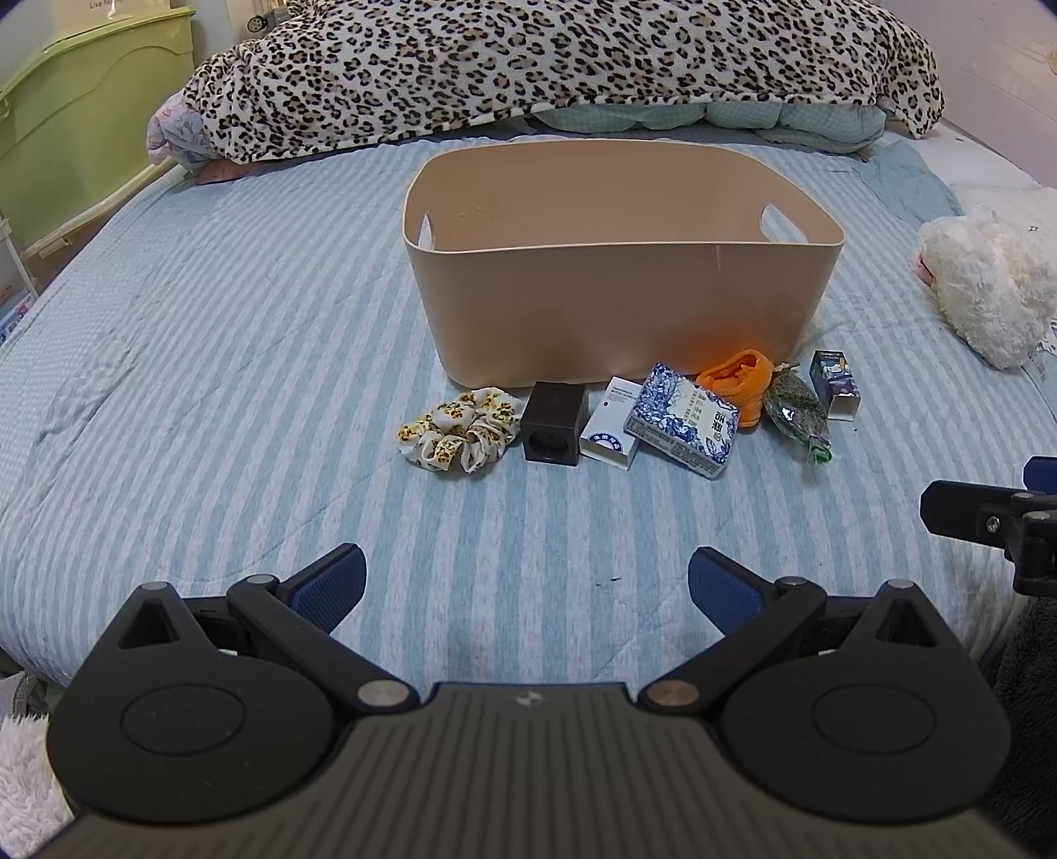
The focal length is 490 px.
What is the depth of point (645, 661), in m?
0.216
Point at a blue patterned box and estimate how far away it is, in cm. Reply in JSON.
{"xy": [684, 420], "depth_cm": 27.4}
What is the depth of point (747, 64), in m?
0.570
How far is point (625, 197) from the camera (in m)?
0.410
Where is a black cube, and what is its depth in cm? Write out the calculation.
Location: (553, 425)
Endpoints: (549, 463), (559, 382)
Size in pixels = √((559 − 549)² + (463 − 382)²) = 82 px
Physical size ≈ 4.9 cm
Distance = focal length × physical size ÷ size in pixels = 490 × 4.9 ÷ 82 = 29.3 cm
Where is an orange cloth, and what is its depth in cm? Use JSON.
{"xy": [740, 384], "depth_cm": 28.6}
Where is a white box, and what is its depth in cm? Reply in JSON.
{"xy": [612, 433], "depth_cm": 28.9}
